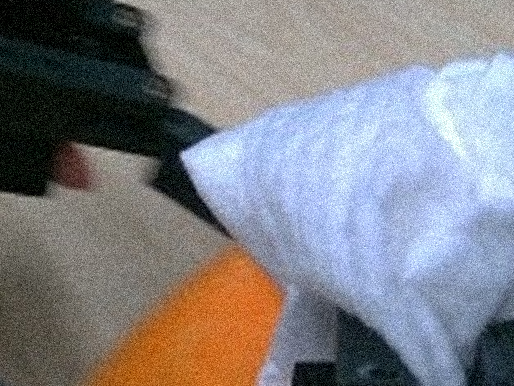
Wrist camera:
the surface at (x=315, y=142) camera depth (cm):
9.3
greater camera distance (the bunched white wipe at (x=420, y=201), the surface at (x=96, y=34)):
surface at (x=96, y=34)
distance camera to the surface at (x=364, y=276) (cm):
8.3
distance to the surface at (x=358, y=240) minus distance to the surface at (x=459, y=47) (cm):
-23.7
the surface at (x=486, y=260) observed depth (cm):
8.3
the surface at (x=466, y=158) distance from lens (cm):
8.6
